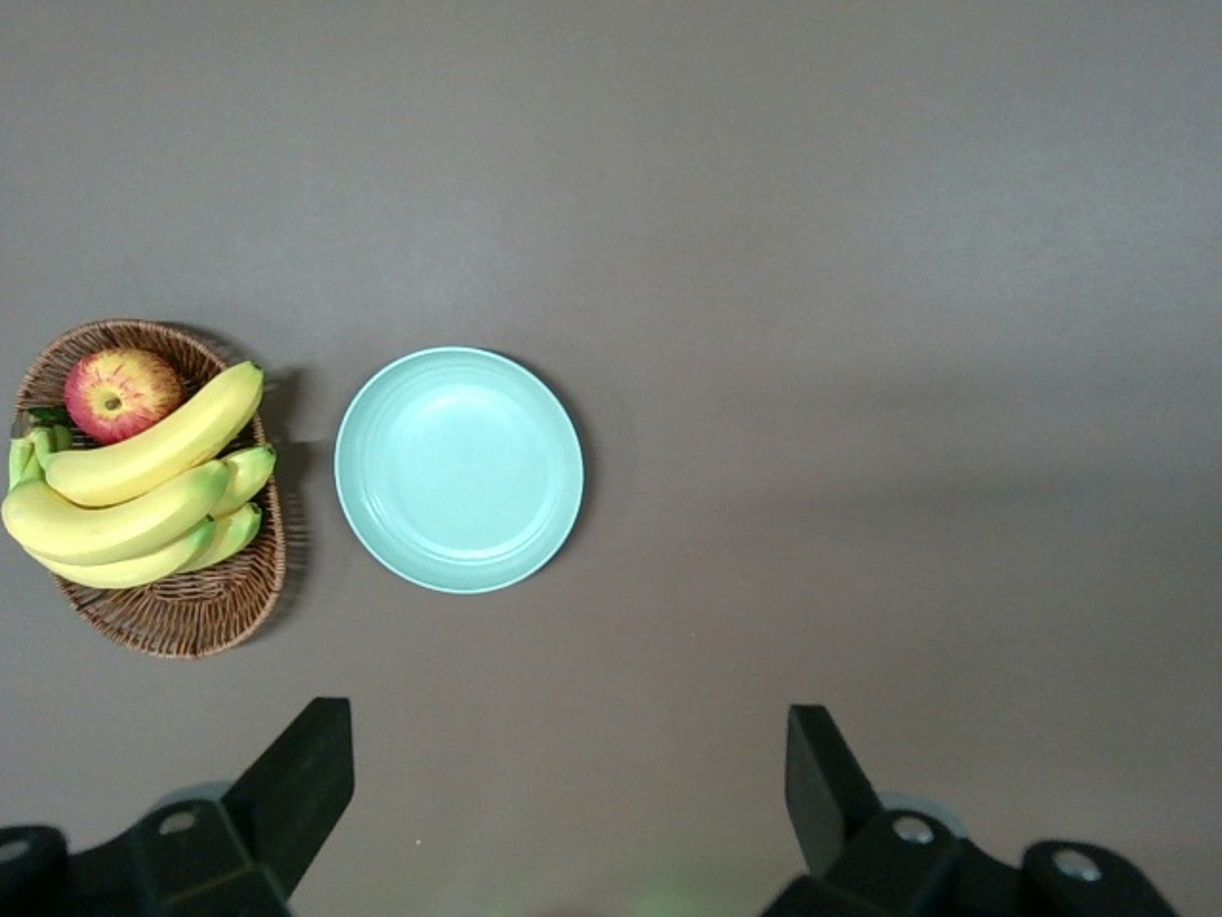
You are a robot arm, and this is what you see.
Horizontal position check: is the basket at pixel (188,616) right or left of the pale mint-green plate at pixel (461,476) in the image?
Left
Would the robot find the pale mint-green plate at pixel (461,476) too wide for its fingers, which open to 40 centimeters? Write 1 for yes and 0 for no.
0
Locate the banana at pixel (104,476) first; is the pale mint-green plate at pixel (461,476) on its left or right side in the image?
Right
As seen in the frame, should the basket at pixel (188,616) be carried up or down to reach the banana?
Up
